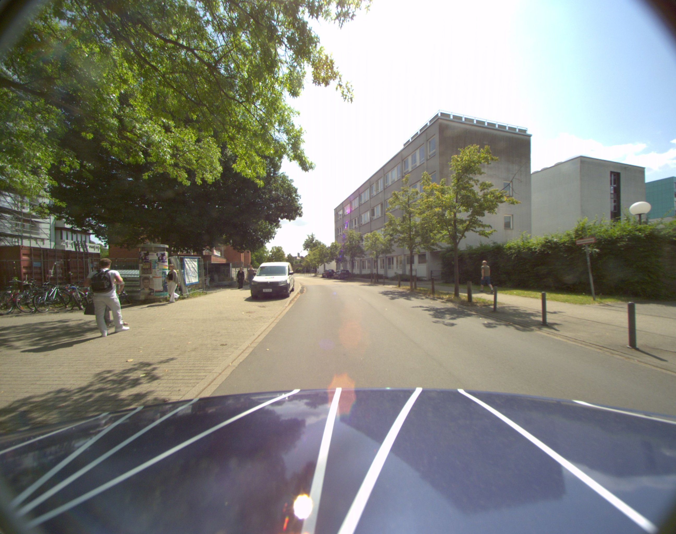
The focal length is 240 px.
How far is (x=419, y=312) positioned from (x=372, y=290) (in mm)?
8056

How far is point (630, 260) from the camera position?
9.72 metres

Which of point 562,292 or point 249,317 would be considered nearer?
point 249,317

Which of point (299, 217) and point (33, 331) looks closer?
point (33, 331)

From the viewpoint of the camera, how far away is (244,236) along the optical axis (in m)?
25.0

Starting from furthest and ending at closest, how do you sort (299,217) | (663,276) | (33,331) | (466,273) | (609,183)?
1. (609,183)
2. (299,217)
3. (466,273)
4. (663,276)
5. (33,331)

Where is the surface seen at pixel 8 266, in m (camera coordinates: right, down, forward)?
(-13.98, -0.13, 10.02)

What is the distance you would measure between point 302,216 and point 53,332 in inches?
805

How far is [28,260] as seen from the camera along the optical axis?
34.6 ft

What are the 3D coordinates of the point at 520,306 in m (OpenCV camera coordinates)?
(6.93, 1.40, 9.08)

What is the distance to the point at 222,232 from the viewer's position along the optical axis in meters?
23.0

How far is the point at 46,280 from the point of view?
1130cm

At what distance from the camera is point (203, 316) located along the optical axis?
8212 mm

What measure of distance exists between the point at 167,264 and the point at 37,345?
5942 millimetres

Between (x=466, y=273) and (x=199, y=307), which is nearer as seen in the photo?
(x=199, y=307)

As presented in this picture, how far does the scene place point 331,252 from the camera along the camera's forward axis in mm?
38642

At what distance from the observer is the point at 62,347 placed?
5.09m

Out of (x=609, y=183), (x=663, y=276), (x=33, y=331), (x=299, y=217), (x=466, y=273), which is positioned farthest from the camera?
(x=609, y=183)

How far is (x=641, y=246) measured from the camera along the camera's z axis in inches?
367

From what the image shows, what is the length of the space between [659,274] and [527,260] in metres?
4.71

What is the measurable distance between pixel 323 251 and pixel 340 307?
123ft

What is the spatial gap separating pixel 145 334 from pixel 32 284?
9.33m

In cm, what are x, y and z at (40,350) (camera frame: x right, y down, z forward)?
(-613, 166, 486)
